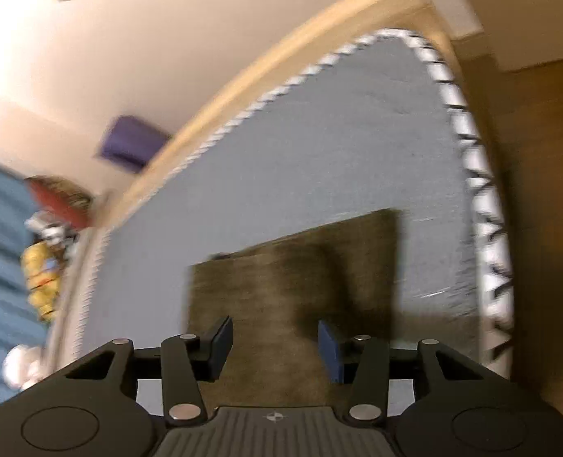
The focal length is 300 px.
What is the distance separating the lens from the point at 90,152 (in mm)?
1190

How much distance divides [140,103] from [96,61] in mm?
235

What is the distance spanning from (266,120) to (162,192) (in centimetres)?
42.6

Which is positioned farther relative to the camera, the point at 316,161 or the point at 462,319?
the point at 316,161

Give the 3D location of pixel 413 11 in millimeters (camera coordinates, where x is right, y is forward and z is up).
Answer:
(147, 257, 248)

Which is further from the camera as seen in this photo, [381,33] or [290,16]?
[290,16]

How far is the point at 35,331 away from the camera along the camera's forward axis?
134.3 centimetres

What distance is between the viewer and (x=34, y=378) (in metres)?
0.92

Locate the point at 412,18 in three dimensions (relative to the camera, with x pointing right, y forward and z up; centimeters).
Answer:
(14.7, 26.5, 24.1)

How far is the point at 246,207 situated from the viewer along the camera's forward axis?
376 mm

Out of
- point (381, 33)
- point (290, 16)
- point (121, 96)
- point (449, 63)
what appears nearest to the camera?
point (449, 63)

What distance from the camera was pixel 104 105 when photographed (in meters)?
0.96

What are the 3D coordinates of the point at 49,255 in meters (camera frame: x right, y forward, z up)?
(-1.126, 1.180, -0.104)

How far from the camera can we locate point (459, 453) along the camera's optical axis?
39mm

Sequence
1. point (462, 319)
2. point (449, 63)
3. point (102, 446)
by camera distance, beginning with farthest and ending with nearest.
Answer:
point (449, 63), point (462, 319), point (102, 446)

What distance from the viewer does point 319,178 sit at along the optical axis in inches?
11.38

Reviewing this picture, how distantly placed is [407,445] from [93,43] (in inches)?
42.18

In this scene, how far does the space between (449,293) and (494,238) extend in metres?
0.04

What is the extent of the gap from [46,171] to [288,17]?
3.857 ft

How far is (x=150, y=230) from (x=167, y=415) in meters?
0.72

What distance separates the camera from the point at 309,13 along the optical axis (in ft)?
1.84

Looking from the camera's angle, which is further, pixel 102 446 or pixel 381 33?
pixel 381 33

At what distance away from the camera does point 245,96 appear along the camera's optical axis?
48.7cm
